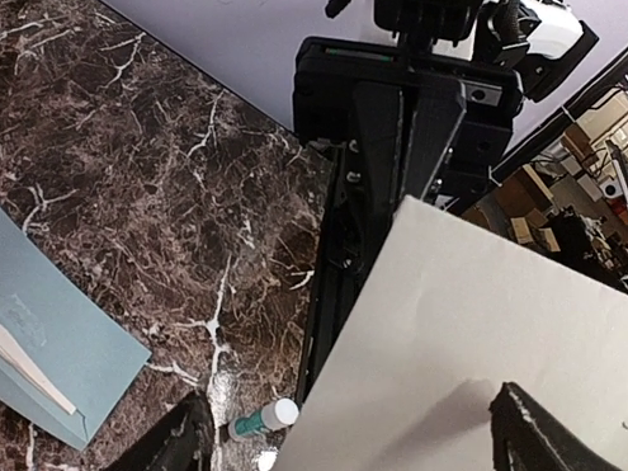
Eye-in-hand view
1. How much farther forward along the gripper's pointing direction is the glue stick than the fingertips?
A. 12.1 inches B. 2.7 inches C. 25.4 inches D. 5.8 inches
D
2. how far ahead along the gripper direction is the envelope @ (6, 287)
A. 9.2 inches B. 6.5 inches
B
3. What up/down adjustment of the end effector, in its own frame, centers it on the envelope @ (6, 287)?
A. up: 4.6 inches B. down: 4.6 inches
B
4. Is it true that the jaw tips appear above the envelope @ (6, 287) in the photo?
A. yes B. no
B
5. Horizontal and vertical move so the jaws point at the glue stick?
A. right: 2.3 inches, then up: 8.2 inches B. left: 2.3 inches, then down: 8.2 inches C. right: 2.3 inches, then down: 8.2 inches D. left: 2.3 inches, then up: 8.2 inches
B
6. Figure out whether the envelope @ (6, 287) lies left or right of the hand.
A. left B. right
A
